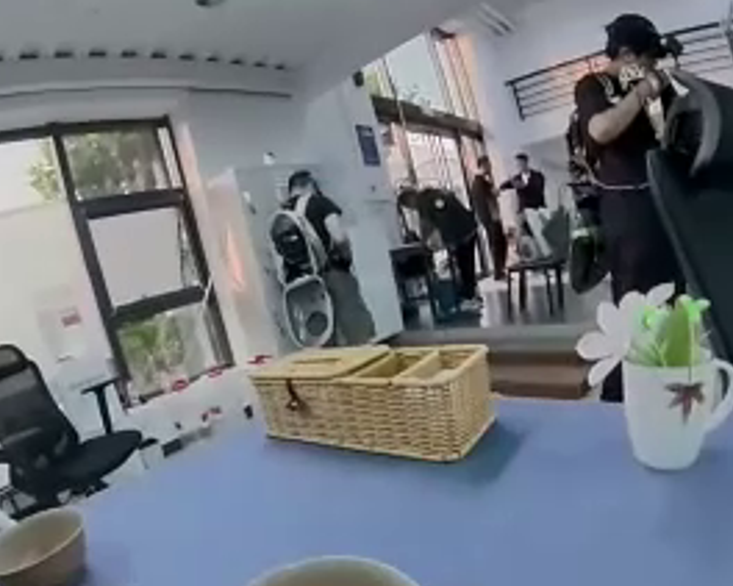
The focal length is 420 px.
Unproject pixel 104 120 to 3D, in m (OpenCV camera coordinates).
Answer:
(-2.003, -1.499, 2.959)

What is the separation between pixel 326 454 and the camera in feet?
1.586

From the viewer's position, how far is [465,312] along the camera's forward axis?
4.189 m

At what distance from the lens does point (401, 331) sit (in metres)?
3.948

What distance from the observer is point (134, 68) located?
280.1 cm

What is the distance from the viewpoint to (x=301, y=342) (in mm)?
3113

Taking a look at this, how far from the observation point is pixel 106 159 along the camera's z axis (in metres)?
2.939

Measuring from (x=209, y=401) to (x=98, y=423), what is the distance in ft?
2.959

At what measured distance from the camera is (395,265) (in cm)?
423.7

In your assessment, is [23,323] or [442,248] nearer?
[23,323]

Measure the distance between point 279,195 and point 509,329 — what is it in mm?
2074

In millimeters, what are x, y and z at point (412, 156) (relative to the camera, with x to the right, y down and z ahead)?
(557, -1610, 5120)

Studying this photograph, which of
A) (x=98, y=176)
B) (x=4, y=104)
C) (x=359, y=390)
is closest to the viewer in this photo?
(x=359, y=390)

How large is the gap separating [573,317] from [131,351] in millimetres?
3498

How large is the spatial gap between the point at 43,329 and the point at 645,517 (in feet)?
8.929

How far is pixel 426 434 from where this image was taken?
16.79 inches

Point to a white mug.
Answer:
(673, 401)

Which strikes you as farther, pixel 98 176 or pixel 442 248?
pixel 442 248
